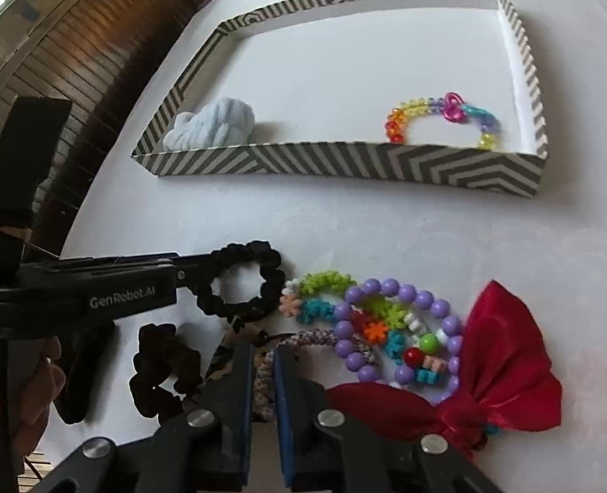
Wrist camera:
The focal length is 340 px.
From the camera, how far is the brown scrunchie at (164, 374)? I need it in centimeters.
~17.7 cm
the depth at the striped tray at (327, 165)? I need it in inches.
~8.0 in
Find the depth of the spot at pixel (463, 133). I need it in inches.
~7.4 in
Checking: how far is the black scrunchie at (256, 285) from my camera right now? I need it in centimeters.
~20.7 cm
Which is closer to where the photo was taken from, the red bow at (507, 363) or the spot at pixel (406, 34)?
The red bow at (507, 363)
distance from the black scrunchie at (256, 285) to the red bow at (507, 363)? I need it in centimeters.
~15.0 cm
